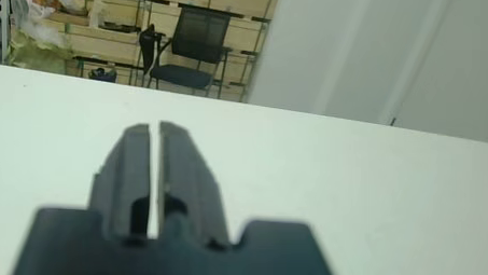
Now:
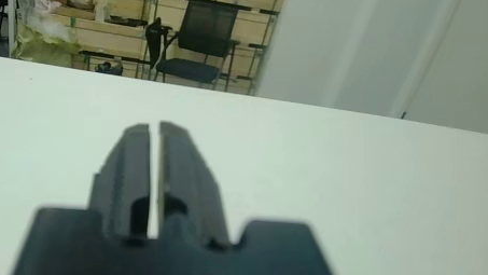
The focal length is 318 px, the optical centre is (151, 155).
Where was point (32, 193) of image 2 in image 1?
[26, 201]
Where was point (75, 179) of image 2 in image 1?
[70, 186]
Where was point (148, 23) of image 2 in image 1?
[141, 29]
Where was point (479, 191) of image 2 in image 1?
[469, 197]
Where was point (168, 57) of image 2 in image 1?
[161, 63]
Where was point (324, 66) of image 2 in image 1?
[315, 73]
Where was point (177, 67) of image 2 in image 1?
[170, 73]
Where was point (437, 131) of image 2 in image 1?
[427, 137]
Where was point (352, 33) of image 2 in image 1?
[342, 41]
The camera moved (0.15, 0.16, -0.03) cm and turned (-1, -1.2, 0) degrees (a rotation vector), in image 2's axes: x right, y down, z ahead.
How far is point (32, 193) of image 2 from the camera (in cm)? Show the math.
Match in image 1: (26, 201)
Lens distortion: small
With the camera's turn undone = (26, 201) rotated by (1, 1.2, 0) degrees = (34, 195)
Shift in x = 34 - 32 = 2 px, too small to triangulate
Depth by eye ≈ 24.8 cm
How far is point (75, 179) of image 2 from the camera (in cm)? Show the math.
Match in image 1: (70, 186)
Lens distortion: small
With the camera's turn undone = (70, 186) rotated by (1, 1.2, 0) degrees = (77, 180)
Shift in x = 77 - 75 = 2 px, too small to triangulate
Depth by eye ≈ 27.3 cm
